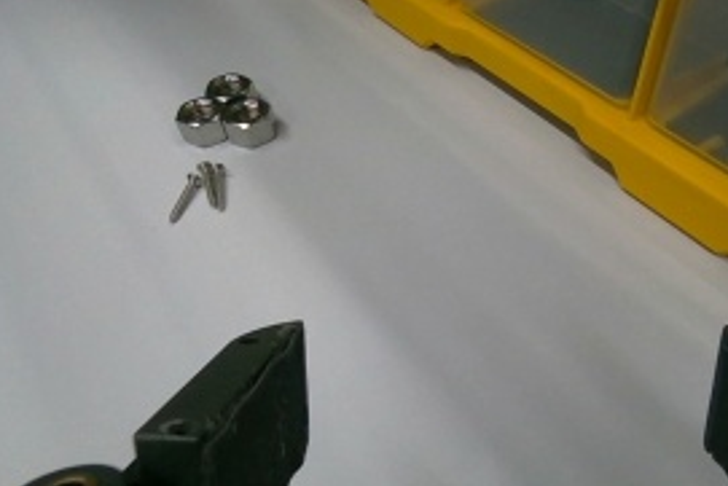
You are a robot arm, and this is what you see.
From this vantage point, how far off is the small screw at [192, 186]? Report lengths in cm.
Approx. 24.8 cm
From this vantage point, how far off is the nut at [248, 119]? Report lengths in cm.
Approx. 25.9 cm
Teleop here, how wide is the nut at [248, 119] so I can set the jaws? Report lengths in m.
Approx. 0.021 m
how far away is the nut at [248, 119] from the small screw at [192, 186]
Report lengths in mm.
Approx. 40 mm
